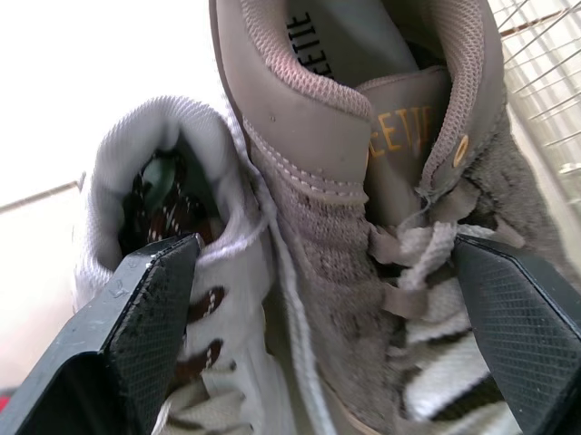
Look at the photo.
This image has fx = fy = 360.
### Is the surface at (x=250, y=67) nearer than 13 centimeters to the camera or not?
Yes.

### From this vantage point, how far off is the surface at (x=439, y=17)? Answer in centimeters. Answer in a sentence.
Looking through the camera, the surface at (x=439, y=17) is about 9.0 centimeters away.

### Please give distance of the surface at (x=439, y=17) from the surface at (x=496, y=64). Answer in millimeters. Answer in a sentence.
A straight line from the surface at (x=439, y=17) to the surface at (x=496, y=64) would be 19 millimeters long.

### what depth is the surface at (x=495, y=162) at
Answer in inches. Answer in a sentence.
Along the camera's viewing axis, the surface at (x=495, y=162) is 3.8 inches out.

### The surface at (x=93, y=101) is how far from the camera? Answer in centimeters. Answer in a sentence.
From where the picture was taken, the surface at (x=93, y=101) is about 15.5 centimeters away.

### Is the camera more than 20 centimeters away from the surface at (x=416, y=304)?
No.

